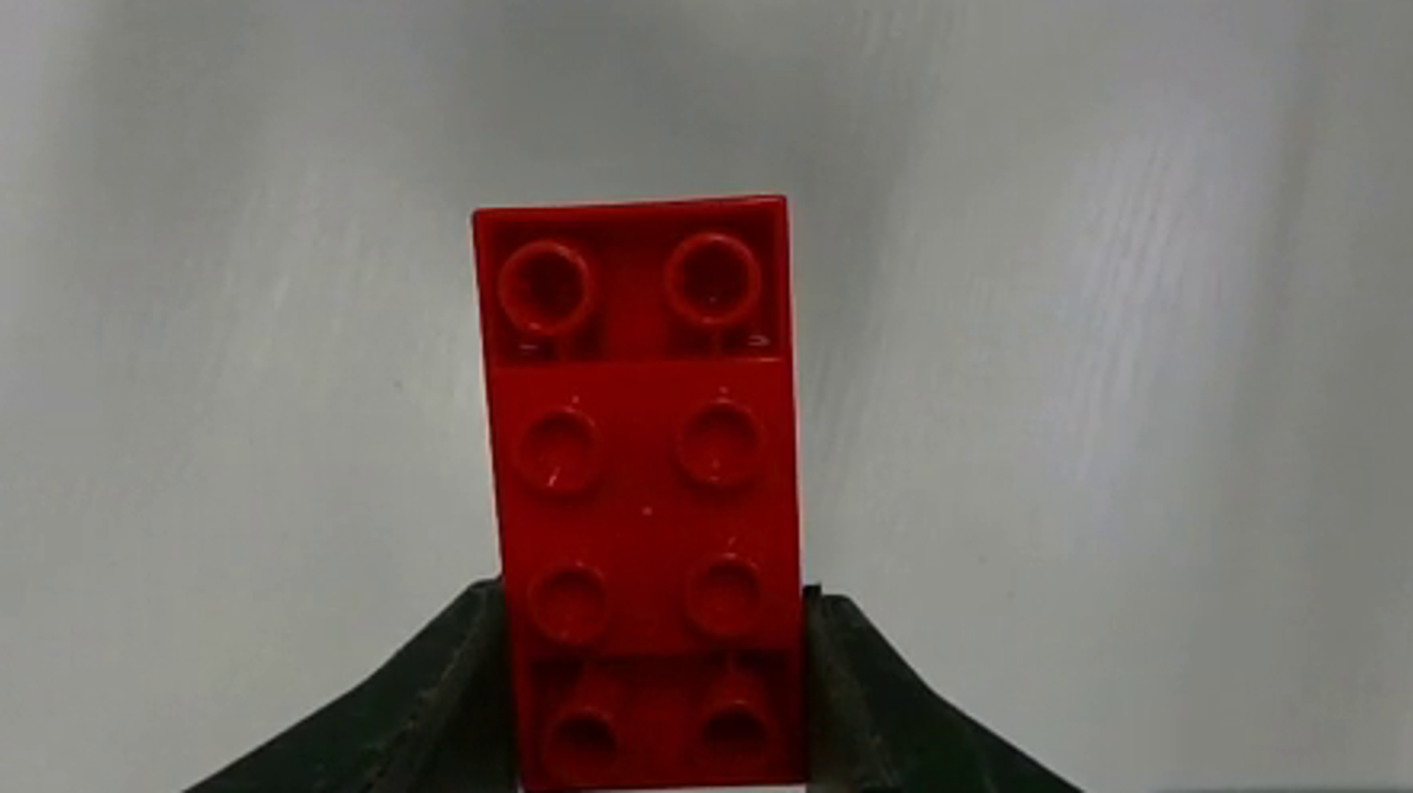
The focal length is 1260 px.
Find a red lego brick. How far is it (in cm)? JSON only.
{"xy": [634, 318], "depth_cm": 12.8}
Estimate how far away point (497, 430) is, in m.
0.126
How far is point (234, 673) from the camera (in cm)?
29.0
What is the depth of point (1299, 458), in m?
0.313
